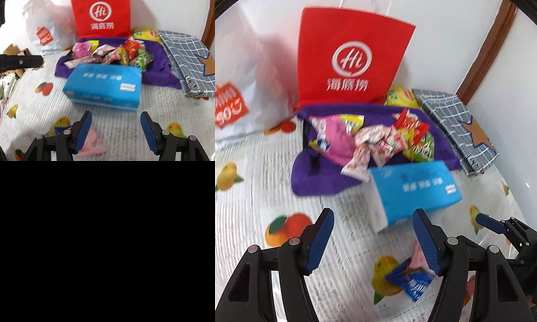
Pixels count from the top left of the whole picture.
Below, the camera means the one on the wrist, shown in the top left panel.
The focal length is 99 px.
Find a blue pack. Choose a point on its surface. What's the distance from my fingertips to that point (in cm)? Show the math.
Where the fingertips would meet: pixel (116, 114), depth ≈ 12.9 cm
Blue pack: pixel (104, 84), depth ≈ 18.0 cm
Forward = object depth − fingertip depth = 18.0 − 12.9 = 5.1 cm
Right of the fingertips ≈ -2.2 cm
Down from the fingertips ≈ -4.2 cm
Distance = √(forward² + right² + down²) = √(5.1² + (-2.2)² + (-4.2)²) = 7.0 cm
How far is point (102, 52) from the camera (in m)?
0.283
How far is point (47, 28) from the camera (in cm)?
28.9
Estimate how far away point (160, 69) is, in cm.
26.4
